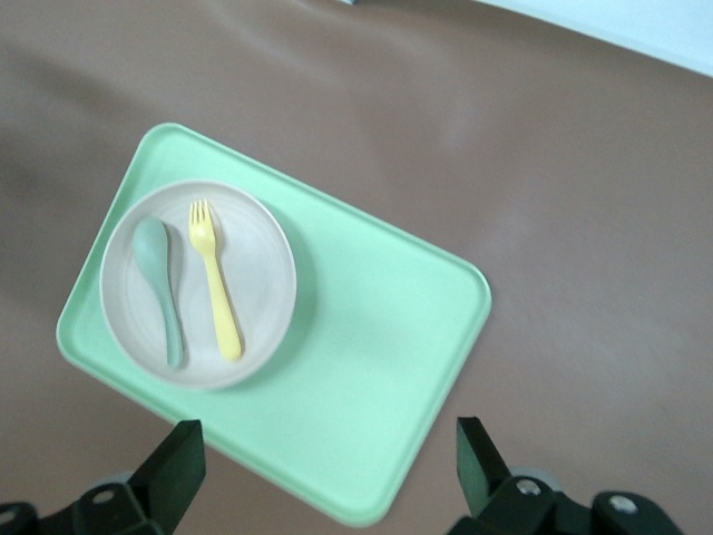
Question: What distance separates the surface at column 313, row 167 from the camera? No need to be exact.
Answer: 42 centimeters

Question: From where this photo was taken, how far away is the surface at column 404, row 219? No need to be exact.
Answer: 41 centimeters

Question: Say the depth of the surface at column 675, row 388. No need to be exact.
Answer: 37 centimeters

Question: Find the depth of the surface at column 450, row 231. No need to be exact.
Answer: 40 centimeters

Question: Straight-line distance, the surface at column 354, row 108 to the surface at column 450, row 231? No need to be exact.
Answer: 15 centimeters

Question: I want to know how far the surface at column 313, row 167 is from the surface at column 407, row 410. No need to be exact.
Answer: 25 centimeters

